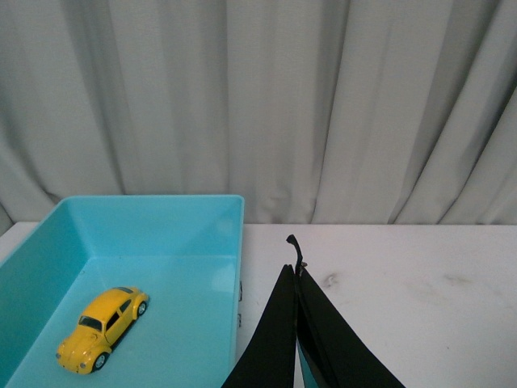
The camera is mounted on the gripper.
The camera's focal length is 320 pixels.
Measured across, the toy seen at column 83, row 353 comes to 0.046 m.
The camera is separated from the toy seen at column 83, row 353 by 0.314 m.
